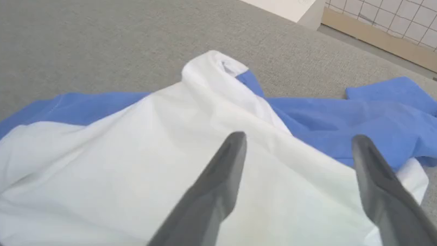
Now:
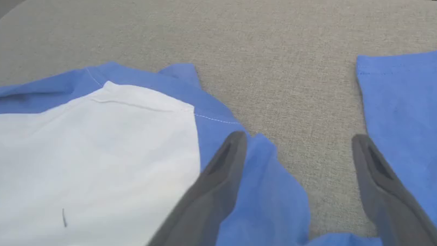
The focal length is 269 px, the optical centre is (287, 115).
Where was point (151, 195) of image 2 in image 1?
out of view
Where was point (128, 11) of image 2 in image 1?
[193, 17]
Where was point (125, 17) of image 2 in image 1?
[188, 24]
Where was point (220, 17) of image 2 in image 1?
[288, 60]
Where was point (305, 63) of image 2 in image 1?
hidden
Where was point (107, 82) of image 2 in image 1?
moved
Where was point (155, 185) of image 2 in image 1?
out of view
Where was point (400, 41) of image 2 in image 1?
out of view
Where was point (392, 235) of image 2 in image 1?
on the gripper
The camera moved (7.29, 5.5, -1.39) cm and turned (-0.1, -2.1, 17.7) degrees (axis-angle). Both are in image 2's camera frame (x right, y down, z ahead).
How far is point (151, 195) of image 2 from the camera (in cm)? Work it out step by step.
Same point in image 1: out of view, so can't triangulate
Estimated depth ≈ 18.2 cm
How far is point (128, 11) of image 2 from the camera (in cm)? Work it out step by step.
Same point in image 1: (193, 17)
Lens distortion: small
Corrected for the turn = (193, 17) rotated by (0.1, 2.1, -17.7) degrees = (179, 49)
Shift in x = 179 - 128 = 51 px
Pixels from centre = 179 - 287 = -108 px
Depth = (focal length * move right - pixels from centre * move ahead) / shift = (269 * 7.29 - (-108) * (-1.39)) / 51 = (1961.01 - 150.12) / 51 = 1810.89 / 51 = 35.5 cm
